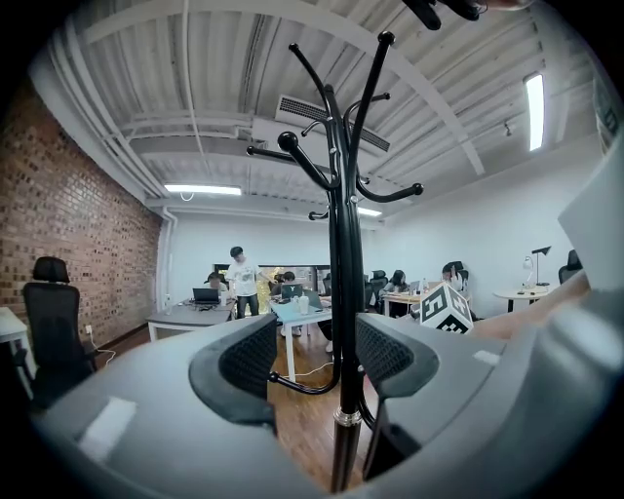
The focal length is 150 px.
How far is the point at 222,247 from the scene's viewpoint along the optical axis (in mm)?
3040

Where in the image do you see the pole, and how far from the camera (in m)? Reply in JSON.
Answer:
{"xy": [344, 291], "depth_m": 0.192}

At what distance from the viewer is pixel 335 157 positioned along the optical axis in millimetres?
219

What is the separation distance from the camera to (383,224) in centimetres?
392.4

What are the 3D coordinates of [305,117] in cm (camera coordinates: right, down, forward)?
(-7.9, -118.3, 111.5)

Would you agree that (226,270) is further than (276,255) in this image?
No

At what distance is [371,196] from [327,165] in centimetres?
191.9

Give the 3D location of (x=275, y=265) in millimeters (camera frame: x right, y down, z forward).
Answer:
(-951, 523, 3521)

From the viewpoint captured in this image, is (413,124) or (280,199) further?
(280,199)

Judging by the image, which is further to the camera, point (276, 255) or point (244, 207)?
point (276, 255)

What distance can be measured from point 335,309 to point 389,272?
13.240 ft

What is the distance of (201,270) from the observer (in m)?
2.77

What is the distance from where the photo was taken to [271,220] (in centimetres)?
357.8

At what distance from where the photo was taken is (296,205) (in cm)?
337.8

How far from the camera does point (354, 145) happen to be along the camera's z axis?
18.9cm

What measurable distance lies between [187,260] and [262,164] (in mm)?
2672

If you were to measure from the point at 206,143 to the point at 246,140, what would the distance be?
52.9 cm

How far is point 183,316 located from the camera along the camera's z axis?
42.96 inches
